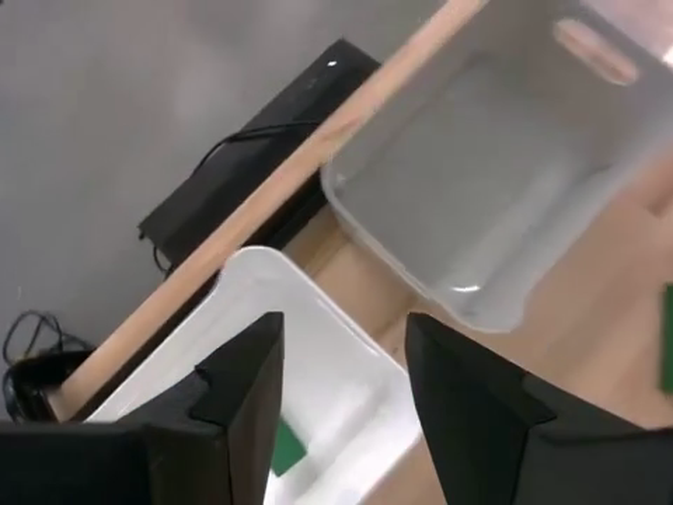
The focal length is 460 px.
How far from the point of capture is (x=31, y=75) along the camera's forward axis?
1218 mm

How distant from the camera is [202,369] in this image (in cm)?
7.3

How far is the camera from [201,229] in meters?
0.63

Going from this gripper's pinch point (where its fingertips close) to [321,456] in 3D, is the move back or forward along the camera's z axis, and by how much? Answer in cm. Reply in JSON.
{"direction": "forward", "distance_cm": 19.2}

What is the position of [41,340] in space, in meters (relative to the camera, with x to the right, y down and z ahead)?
(-0.750, 0.223, 1.104)

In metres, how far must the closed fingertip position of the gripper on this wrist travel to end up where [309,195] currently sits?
0.22

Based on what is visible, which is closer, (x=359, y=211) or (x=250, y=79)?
(x=359, y=211)

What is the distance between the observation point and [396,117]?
1.002 feet

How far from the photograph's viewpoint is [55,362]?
0.32 meters

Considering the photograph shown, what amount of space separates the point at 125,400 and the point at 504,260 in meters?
0.27

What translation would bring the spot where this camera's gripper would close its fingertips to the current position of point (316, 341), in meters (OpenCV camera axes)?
(-0.018, 0.042, 0.205)

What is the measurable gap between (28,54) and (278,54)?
710mm

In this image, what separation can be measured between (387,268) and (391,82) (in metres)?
0.14

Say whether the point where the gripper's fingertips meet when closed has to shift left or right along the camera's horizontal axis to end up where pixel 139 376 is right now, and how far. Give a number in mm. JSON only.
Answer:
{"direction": "left", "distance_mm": 123}

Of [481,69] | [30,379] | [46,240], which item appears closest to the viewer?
[30,379]

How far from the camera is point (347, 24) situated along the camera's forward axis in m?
1.26

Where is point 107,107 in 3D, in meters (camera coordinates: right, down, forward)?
(-0.628, -0.397, 1.205)

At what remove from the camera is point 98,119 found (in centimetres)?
120.0

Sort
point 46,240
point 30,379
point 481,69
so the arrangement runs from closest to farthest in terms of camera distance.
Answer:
point 30,379
point 481,69
point 46,240

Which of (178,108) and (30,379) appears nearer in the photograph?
(30,379)

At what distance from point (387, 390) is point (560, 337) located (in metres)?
0.12

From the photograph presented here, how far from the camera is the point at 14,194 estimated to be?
116.5 centimetres

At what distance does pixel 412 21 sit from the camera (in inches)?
49.71

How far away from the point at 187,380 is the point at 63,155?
135.4cm

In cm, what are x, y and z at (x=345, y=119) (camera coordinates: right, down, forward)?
(0.6, -9.9, 34.0)

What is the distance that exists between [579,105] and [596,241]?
96 mm

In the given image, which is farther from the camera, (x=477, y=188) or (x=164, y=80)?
(x=164, y=80)
